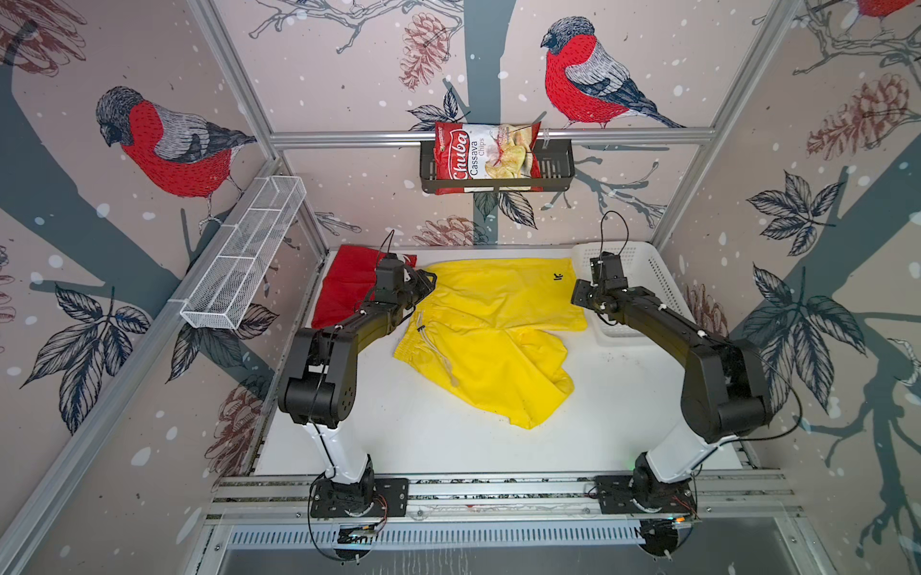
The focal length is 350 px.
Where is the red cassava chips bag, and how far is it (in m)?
(464, 152), 0.907 m
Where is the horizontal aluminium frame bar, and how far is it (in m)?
(551, 138), 0.935 m
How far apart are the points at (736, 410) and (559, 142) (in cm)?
73.1
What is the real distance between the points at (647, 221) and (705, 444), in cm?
88.5
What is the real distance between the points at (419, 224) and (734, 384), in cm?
98.2
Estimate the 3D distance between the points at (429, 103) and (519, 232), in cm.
52.8
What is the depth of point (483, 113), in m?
0.958
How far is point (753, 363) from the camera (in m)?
0.481
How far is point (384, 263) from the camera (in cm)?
78.9
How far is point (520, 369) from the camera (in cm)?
91.5
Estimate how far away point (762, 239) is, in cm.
80.4
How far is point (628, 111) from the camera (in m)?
0.946
